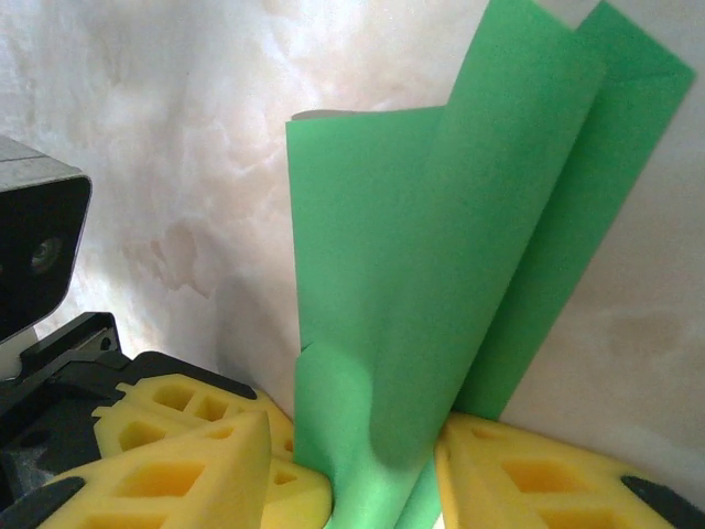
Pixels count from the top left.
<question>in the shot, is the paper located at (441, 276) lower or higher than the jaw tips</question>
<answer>In the shot, the paper located at (441, 276) appears higher than the jaw tips.</answer>
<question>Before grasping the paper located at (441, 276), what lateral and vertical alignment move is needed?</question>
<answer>Shift 14 mm to the right and 40 mm up.</answer>
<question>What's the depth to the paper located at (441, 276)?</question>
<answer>71 mm or so.</answer>
